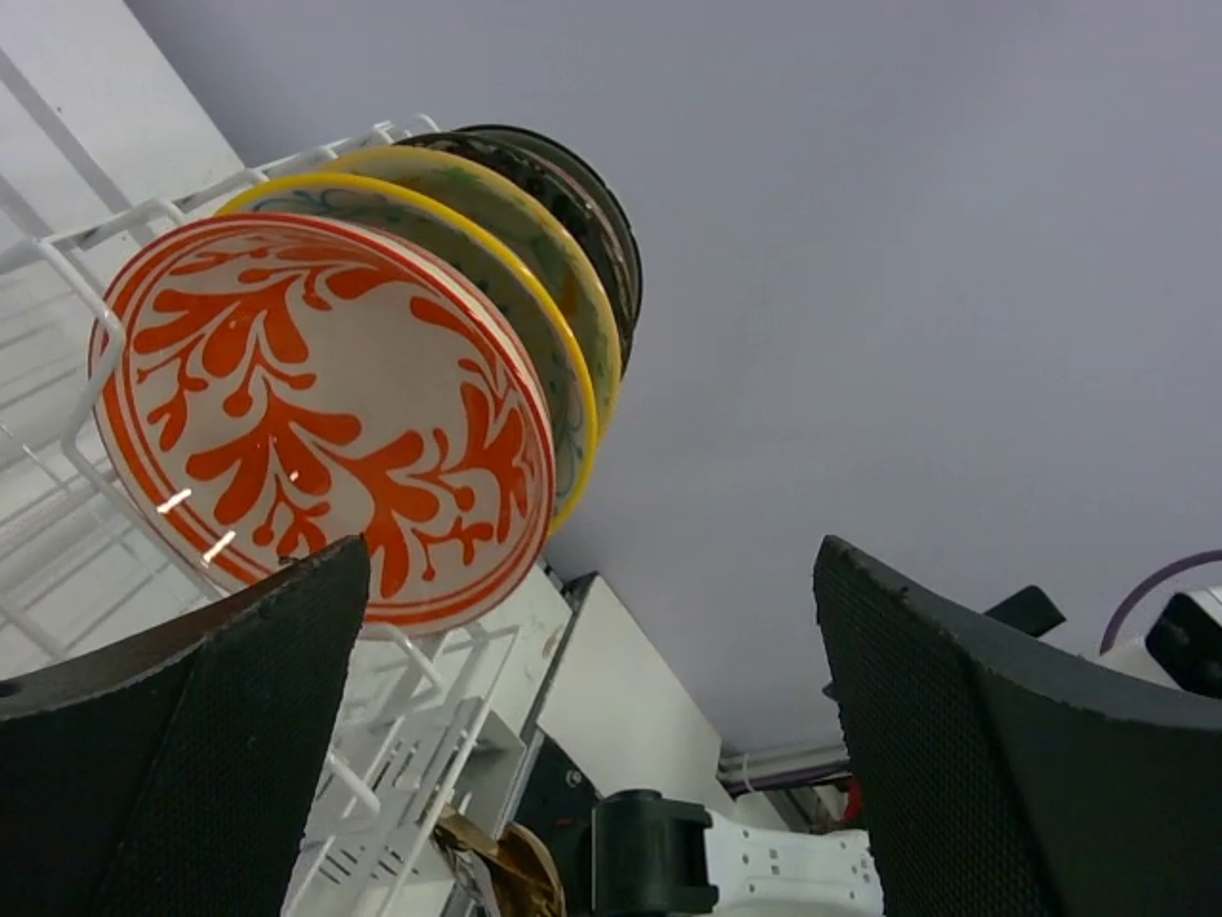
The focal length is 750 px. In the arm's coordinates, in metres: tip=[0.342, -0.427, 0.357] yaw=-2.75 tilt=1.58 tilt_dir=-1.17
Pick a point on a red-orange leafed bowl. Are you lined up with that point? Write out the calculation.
Red-orange leafed bowl: pixel (325, 430)
Going straight down, the gripper lands: left of the picture
Error right in the picture ~ -0.025 m, after correcting for the viewing angle (in raw pixels, the point is right of the landing spot)
Error up in the picture ~ 0.068 m
Picture right, in the arm's axes = (cos(yaw), sin(yaw)) = (cos(-2.75), sin(-2.75)) = (-0.924, -0.382)
Picture up, in the arm's axes = (-sin(yaw), cos(yaw)) = (0.382, -0.924)
Move = error right * picture right + error up * picture up = -0.025 * (-0.924, -0.382) + 0.068 * (0.382, -0.924) = (0.049, -0.053) m
Goal = tip + move = (0.342, -0.427) + (0.049, -0.053) = (0.391, -0.480) m
Length of the move = sqrt(0.049**2 + (-0.053)**2) = 0.072 m
Lined up (within 0.02 m)? 0.072 >= 0.02, so no
